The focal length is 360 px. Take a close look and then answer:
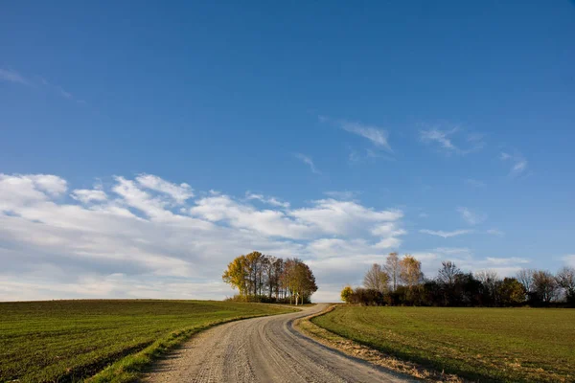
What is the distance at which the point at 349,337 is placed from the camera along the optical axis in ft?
88.1

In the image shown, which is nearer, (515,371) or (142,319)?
(515,371)

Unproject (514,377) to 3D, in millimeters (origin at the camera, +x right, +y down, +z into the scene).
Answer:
(8920, 7336, 14141)

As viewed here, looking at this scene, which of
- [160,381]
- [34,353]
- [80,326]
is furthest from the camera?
[80,326]

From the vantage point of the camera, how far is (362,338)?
26609 mm

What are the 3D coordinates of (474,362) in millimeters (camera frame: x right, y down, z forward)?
(8987, 8205, 17234)

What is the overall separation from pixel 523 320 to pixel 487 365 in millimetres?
45871

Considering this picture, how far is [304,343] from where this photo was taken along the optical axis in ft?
72.7

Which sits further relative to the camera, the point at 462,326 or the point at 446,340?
the point at 462,326

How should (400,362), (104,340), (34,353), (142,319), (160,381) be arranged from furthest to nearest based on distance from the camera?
1. (142,319)
2. (104,340)
3. (34,353)
4. (400,362)
5. (160,381)

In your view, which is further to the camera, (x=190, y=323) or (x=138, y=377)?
(x=190, y=323)

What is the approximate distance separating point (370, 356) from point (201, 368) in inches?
300

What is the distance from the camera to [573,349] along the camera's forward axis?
932 inches

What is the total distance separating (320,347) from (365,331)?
13193mm

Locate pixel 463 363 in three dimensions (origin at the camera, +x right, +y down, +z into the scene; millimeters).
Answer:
(8229, 8049, 16812)

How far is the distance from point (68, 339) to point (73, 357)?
10116 millimetres

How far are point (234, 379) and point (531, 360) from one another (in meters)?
16.1

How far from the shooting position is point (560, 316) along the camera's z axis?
204ft

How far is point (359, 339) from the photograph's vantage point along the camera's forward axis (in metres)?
25.9

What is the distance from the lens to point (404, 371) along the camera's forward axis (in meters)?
13.3

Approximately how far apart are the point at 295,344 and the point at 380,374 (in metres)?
9.72

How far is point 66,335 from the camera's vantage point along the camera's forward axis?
96.2 ft

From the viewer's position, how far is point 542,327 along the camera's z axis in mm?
40562
